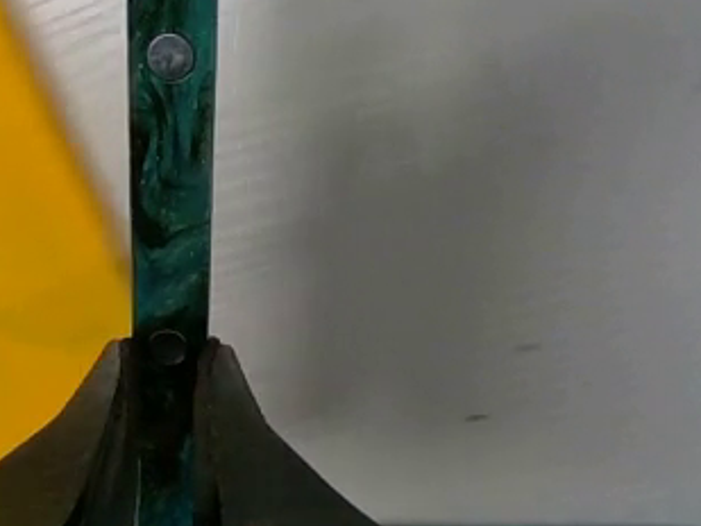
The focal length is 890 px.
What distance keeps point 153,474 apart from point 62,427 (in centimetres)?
4.0

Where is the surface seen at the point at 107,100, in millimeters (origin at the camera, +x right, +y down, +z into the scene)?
(-55, -37, 195)

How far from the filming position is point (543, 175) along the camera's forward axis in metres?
0.201

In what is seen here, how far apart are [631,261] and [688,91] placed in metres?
0.038

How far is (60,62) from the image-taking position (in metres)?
0.192

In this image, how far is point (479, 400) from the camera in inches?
8.73

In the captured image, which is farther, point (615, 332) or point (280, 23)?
point (615, 332)

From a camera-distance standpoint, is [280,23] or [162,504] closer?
[162,504]

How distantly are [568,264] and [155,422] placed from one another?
11.0 centimetres

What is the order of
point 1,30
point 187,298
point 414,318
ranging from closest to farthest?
1. point 187,298
2. point 1,30
3. point 414,318

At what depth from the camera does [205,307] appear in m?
0.135

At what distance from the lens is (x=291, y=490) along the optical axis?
0.085 meters

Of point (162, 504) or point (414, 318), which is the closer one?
point (162, 504)

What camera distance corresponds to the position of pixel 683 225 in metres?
0.204

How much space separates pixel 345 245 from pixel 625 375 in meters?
0.072

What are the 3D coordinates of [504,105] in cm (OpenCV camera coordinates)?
(3.2, -3.3, 19.5)

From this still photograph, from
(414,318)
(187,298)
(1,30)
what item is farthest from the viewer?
(414,318)

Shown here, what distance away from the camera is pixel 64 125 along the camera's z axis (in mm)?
197

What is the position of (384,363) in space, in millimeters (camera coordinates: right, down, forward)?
(8, 24, 219)

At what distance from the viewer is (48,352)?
219mm

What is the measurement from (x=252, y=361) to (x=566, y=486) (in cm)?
8.4

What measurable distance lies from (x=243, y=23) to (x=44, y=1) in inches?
1.75

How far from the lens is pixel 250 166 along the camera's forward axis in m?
0.201
